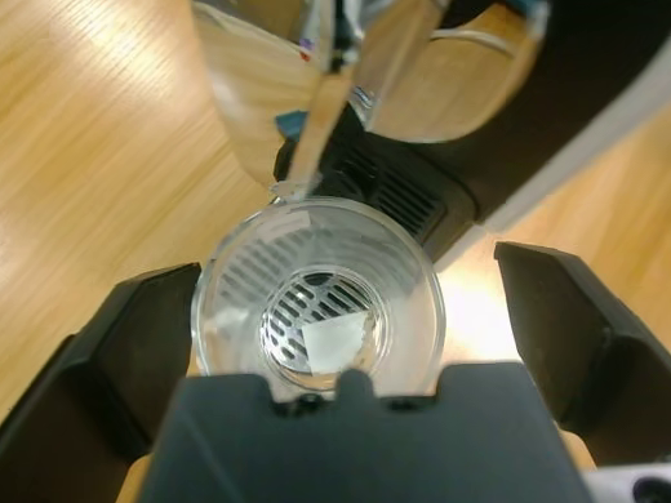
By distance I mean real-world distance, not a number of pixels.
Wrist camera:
A straight line from the point at column 661, row 294 to the point at column 471, row 325 would be 11.9 cm long.
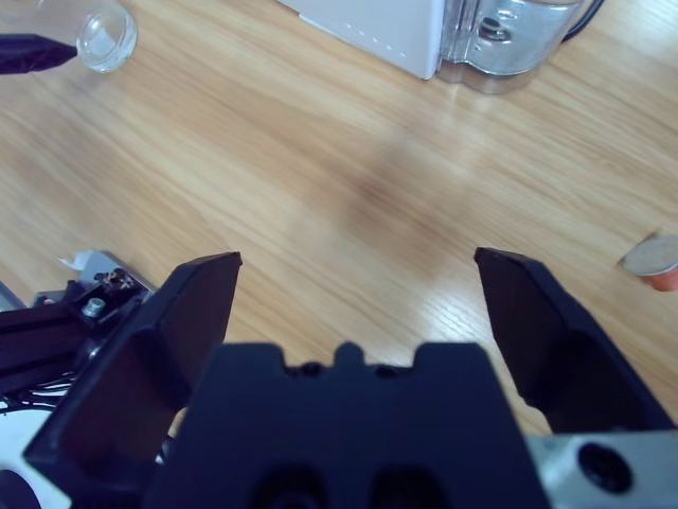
A straight line from the point at column 11, row 278 to the orange capsule at column 657, row 260 would be 58.2 cm long.
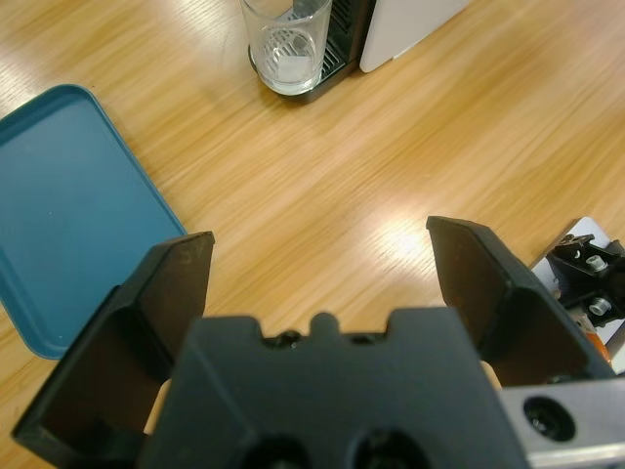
A straight line from the point at column 418, row 268 to the tumbler at column 288, row 44 would be 23.0 cm long.
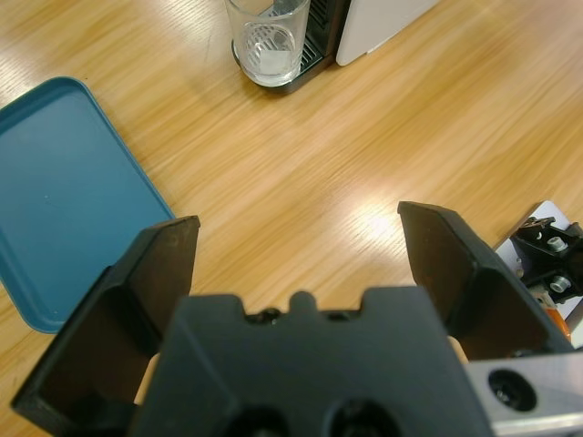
A straight line from the point at column 373, row 197 to the tumbler at column 269, row 41 would be 18.0 cm long.
